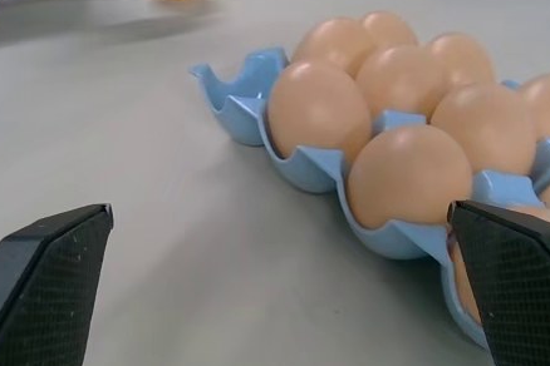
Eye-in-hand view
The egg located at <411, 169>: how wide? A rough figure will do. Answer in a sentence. Edge to edge, the egg located at <411, 169> spans 4cm.
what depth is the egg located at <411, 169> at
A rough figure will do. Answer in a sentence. From where the picture was taken, the egg located at <411, 169> is about 16cm away.
